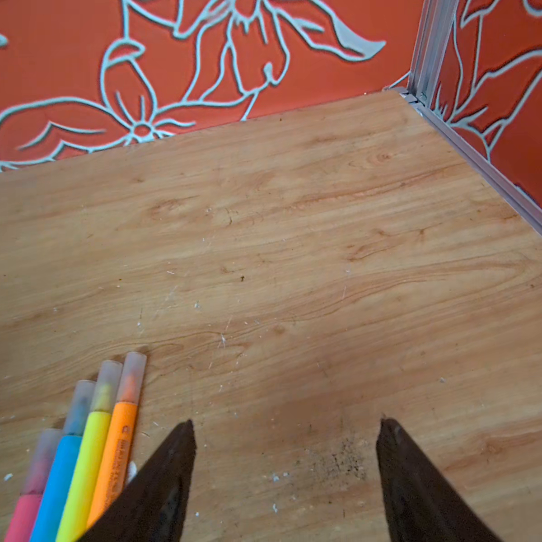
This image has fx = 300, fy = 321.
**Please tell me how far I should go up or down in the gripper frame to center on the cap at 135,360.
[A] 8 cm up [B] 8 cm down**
B

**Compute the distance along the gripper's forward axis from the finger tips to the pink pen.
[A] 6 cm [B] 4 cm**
B

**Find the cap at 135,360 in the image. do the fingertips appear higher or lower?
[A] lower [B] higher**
A

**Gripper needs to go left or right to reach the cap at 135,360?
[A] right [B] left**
B

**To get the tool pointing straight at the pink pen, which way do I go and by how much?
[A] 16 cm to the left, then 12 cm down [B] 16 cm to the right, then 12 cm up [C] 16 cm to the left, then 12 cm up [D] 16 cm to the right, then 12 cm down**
A

